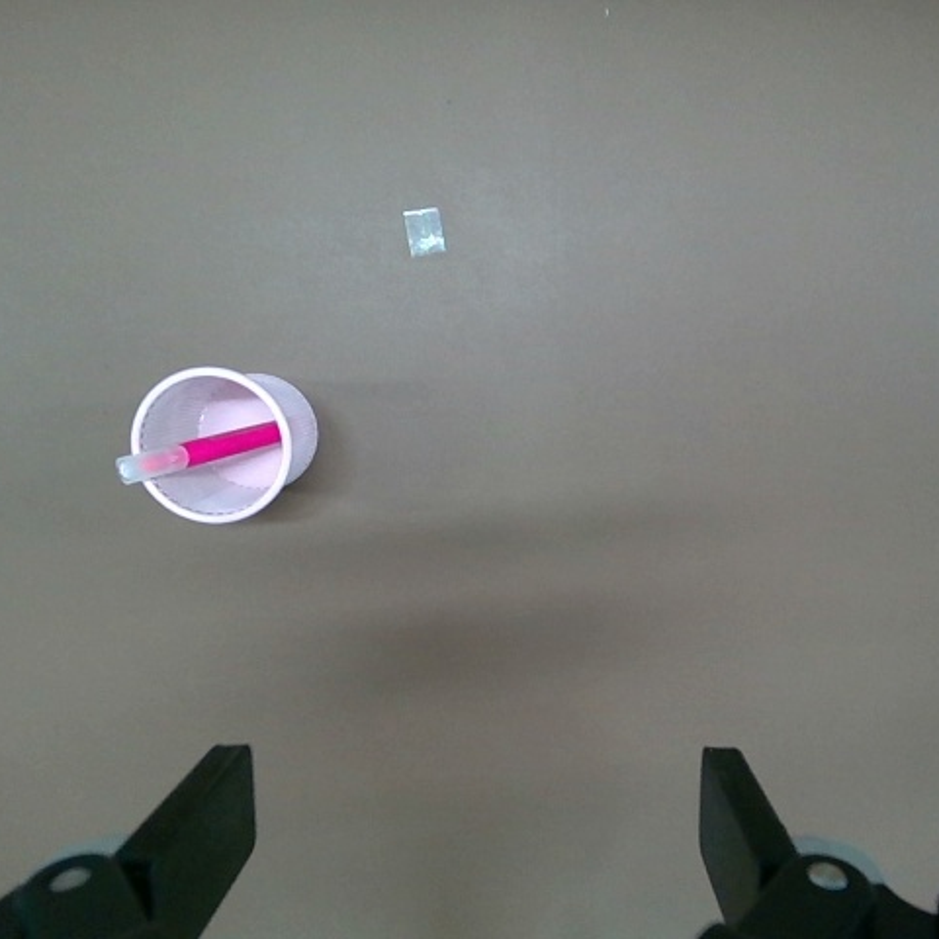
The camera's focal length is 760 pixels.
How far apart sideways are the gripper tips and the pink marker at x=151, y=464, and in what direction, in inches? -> Best guess: 8.0 in to the left.
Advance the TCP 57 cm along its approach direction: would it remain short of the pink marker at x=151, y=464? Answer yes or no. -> no
